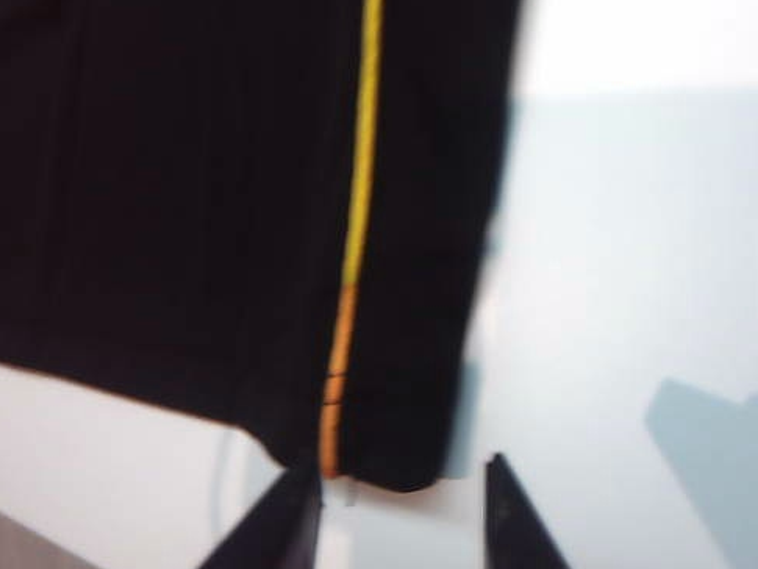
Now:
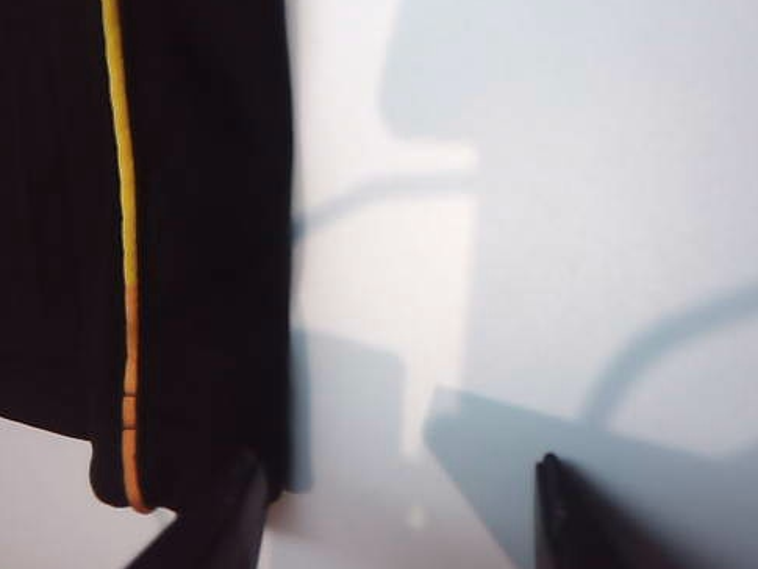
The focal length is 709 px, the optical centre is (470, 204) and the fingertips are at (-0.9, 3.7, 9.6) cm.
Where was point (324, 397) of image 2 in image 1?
[482, 397]
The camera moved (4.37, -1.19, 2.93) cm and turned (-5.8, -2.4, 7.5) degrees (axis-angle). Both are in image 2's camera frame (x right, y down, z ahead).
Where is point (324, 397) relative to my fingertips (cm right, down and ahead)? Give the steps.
In image 1: (482, 397)
Lens distortion: small
With the camera's turn undone = (482, 397) rotated by (5.8, 2.4, -7.5) degrees = (531, 317)
Shift in x = 531 - 324 = 207 px
Pixels from centre = 531 - 470 = 61 px
Depth = (focal length · move right - pixels from centre · move ahead) / shift = (709 · 4.37 - 61 · 2.93) / 207 = (3098.33 - 178.73) / 207 = 2919.6 / 207 = 14.1 cm
Right of the camera = (x - centre x) · depth / focal length = (324 - 470) · 14.1 / 709 = -2.9 cm
Down from the camera = (y - centre y) · depth / focal length = (397 - 204) · 14.1 / 709 = 3.8 cm
From the fingertips = (right, down, depth) - fingertips = (-2.9, 3.8, 14.1) - (-0.9, 3.7, 9.6) = (-2.0, 0.1, 4.5) cm
If I closed now, would that point be between the fingertips? no
